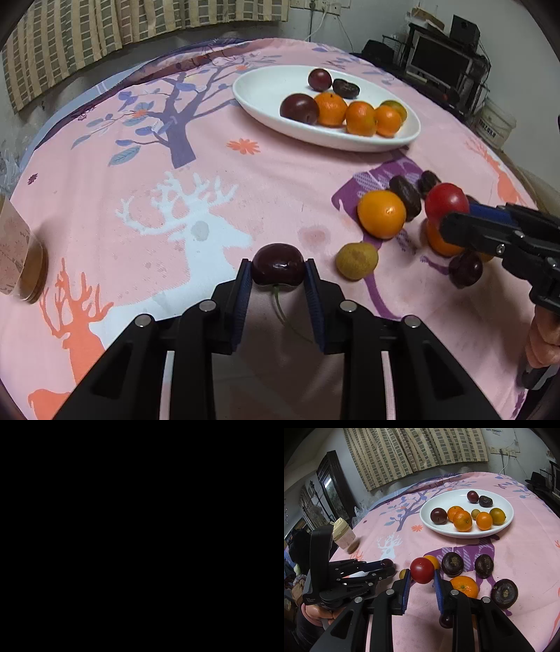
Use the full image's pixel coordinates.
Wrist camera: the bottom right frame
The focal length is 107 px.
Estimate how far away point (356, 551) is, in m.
0.322
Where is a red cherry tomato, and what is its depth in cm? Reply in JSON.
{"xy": [422, 570], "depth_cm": 12.3}
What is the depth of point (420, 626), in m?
0.117
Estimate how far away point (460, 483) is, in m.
0.483
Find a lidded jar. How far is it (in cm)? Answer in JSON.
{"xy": [343, 536], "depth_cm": 28.4}
